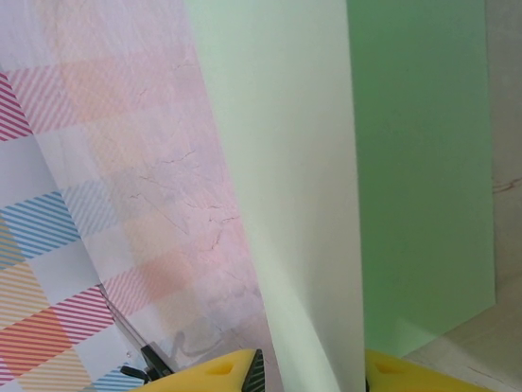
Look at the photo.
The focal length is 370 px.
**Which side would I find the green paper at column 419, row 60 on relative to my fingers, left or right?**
Right for the green paper at column 419, row 60.

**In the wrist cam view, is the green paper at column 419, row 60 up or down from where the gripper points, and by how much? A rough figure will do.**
Jog 7 cm up.

